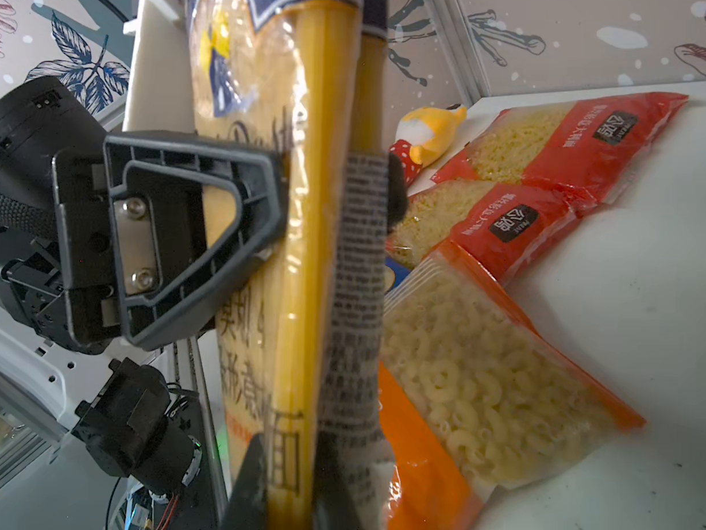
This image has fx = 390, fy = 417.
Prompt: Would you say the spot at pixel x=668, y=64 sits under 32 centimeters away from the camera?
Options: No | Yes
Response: No

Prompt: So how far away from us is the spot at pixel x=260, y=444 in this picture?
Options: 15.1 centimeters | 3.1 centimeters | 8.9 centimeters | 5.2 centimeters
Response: 8.9 centimeters

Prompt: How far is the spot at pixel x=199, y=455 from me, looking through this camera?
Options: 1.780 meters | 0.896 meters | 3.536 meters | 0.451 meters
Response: 0.451 meters

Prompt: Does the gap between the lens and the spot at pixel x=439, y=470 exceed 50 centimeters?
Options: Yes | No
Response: No

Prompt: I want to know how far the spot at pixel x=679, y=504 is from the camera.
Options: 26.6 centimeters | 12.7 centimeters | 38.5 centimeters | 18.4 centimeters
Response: 26.6 centimeters

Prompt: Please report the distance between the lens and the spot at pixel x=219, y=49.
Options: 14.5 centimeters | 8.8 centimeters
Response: 8.8 centimeters

